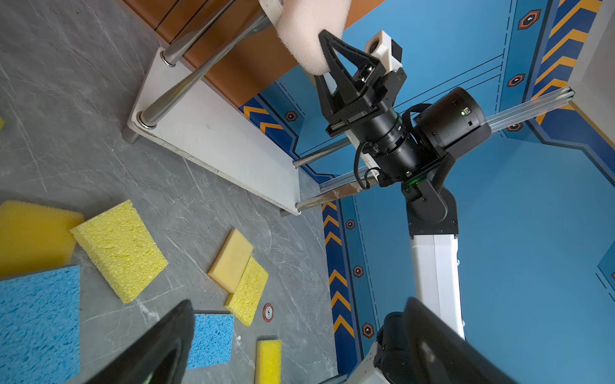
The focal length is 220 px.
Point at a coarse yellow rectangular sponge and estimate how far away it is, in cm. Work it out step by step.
Position in the image: (116, 240)
Edge pixels: (99, 214), (144, 288)
Apparent size = sqrt((144 - 99)^2 + (288 - 214)^2) = 87 px
Real size: about 11.9 cm
Distance from the camera = focal length * real size / apparent size = 220 * 11.9 / 87 = 30.1 cm
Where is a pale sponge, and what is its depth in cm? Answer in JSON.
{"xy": [308, 16], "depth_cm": 23.2}
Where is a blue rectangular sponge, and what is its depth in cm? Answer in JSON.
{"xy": [212, 340], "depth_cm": 40.0}
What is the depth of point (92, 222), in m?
0.285
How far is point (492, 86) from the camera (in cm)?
71.4
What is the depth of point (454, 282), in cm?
29.1
